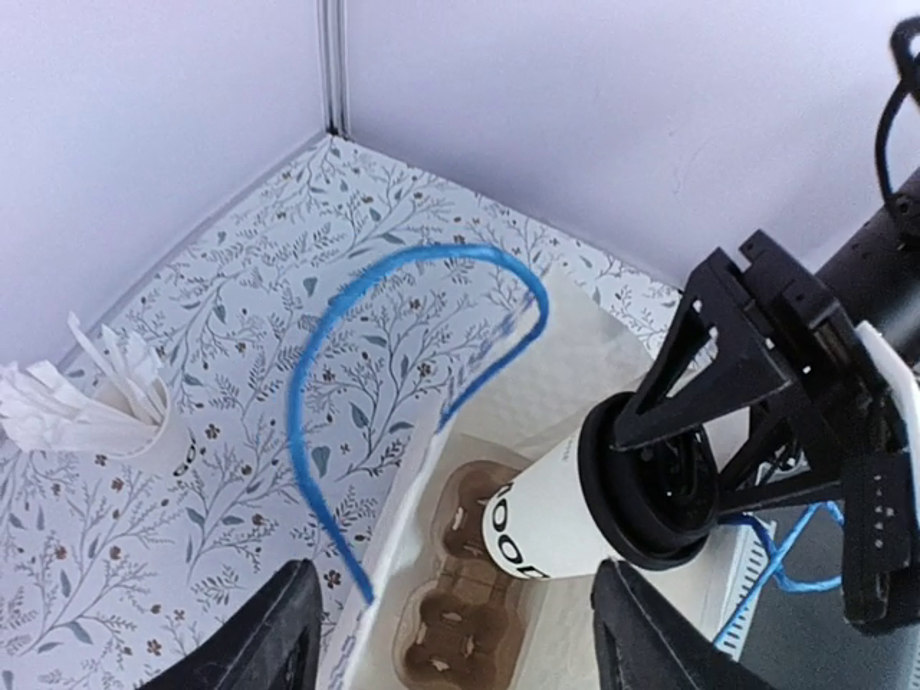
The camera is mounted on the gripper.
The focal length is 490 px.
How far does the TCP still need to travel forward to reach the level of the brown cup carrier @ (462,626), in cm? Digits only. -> 17.0
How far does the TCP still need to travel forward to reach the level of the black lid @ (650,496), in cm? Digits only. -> 7.6
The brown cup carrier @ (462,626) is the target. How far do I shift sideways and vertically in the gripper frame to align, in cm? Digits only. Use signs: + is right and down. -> (0.5, 30.1)
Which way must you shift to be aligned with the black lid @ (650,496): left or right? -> right
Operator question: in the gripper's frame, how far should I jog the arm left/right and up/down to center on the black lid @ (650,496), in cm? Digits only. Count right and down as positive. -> (8.0, 5.1)
